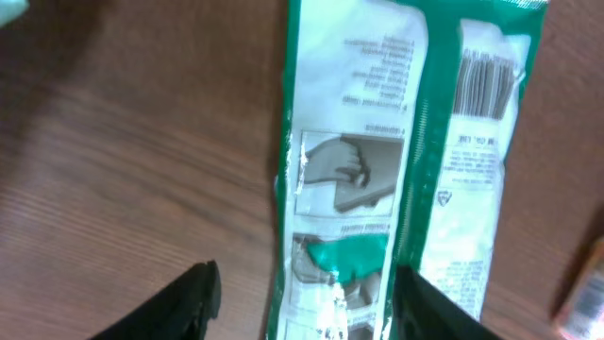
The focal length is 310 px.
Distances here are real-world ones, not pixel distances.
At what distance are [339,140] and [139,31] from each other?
9.9cm

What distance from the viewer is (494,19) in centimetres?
16.0

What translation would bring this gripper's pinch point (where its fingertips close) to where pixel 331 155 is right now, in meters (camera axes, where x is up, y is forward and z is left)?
(0.041, 0.043, -0.015)

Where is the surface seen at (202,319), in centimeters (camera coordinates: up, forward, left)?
(-4.2, 8.5, 2.7)

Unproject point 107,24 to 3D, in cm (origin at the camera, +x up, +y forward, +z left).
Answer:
(6.1, 12.8, 8.1)

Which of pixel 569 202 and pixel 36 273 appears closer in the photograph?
pixel 36 273

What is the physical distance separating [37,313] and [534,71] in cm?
29.1

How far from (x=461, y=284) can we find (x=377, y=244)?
0.071 metres

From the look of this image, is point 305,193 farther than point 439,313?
Yes

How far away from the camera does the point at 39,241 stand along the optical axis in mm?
132

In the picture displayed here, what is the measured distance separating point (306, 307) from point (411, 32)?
0.139 m

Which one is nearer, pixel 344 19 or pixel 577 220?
pixel 344 19

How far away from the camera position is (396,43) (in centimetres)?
13.8

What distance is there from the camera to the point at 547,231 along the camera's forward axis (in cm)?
20.2

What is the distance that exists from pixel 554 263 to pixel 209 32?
0.849ft

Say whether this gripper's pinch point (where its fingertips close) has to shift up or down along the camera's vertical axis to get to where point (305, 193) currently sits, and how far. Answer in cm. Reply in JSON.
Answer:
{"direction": "up", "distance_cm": 2.4}

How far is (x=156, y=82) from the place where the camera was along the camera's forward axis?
0.136 metres

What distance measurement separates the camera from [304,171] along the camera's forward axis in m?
0.137

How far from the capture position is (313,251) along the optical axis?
144mm

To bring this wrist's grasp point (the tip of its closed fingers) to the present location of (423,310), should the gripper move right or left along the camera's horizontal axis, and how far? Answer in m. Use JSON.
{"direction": "right", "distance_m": 0.028}

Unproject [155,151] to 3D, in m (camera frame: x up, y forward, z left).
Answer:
(0.008, 0.139, 0.066)

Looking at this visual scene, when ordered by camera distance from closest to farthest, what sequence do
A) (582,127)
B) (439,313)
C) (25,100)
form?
(439,313), (25,100), (582,127)

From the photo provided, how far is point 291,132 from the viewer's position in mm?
134

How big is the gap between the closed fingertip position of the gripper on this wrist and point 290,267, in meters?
0.053

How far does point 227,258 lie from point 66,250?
7.1cm

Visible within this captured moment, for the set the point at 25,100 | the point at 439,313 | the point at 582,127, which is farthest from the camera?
the point at 582,127

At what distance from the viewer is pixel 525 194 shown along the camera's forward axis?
19.4 cm
